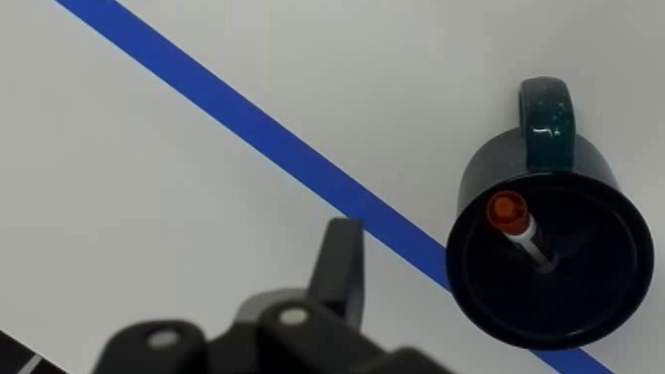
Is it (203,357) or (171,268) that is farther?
(171,268)

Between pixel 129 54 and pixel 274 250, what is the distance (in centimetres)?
15.3

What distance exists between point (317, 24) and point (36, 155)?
209 millimetres

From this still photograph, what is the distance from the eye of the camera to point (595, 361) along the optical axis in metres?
0.472

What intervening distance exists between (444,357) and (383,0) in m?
0.246

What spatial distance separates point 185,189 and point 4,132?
0.120 metres

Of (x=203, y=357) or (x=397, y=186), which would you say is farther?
(x=397, y=186)

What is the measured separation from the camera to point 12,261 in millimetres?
533

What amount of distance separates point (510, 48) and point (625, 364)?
0.754ft

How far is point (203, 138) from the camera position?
468 mm

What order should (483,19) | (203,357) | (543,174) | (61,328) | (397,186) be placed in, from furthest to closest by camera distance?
1. (61,328)
2. (397,186)
3. (483,19)
4. (543,174)
5. (203,357)

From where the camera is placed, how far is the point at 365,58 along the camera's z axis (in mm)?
427

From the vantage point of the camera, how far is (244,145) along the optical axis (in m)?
0.465

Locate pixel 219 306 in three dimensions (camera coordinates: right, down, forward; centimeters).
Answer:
(-7.6, 8.2, 51.7)

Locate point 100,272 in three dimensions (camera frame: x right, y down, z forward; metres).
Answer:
(-0.158, 0.059, 0.524)

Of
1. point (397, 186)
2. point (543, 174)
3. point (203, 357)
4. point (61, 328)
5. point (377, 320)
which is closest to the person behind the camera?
point (203, 357)

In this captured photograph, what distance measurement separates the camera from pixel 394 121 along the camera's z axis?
43.9 cm

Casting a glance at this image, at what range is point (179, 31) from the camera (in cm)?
44.3

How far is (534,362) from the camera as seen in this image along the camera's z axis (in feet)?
1.586

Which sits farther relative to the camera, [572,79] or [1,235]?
[1,235]

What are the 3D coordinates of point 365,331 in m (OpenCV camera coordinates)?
(0.023, 0.099, 0.502)

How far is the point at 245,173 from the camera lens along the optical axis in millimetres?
472

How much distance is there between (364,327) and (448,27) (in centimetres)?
21.4
